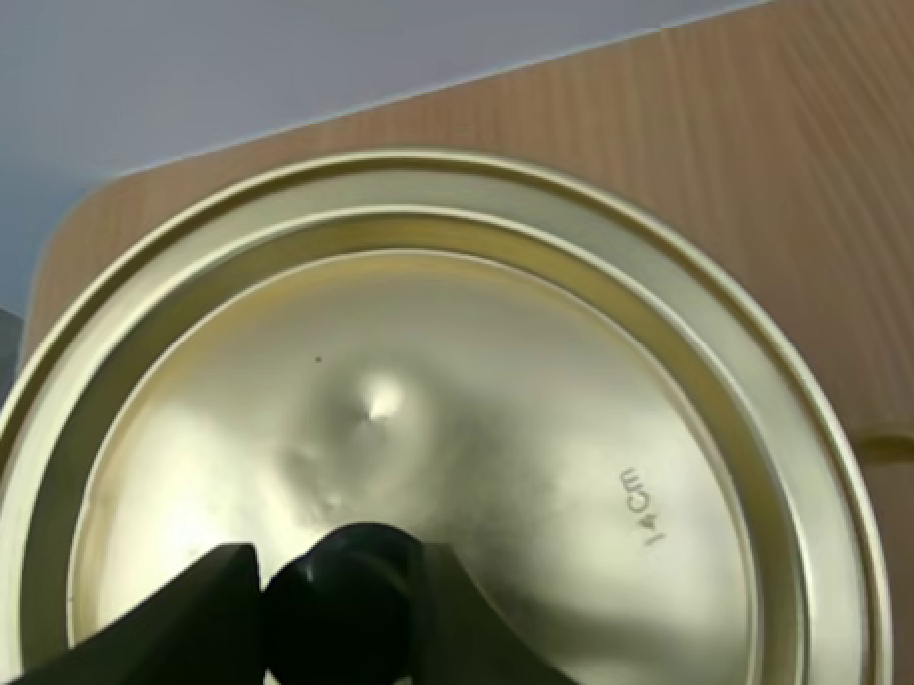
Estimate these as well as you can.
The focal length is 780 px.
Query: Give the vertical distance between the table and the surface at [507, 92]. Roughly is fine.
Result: about 0 inches
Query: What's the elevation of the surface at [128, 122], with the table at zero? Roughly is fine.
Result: about 1 inch
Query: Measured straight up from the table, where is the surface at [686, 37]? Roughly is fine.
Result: about 0 inches
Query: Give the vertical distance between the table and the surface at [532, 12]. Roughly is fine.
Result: about 1 inch
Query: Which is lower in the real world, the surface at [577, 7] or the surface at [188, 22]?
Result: the surface at [577, 7]
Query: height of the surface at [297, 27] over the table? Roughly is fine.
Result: about 2 inches
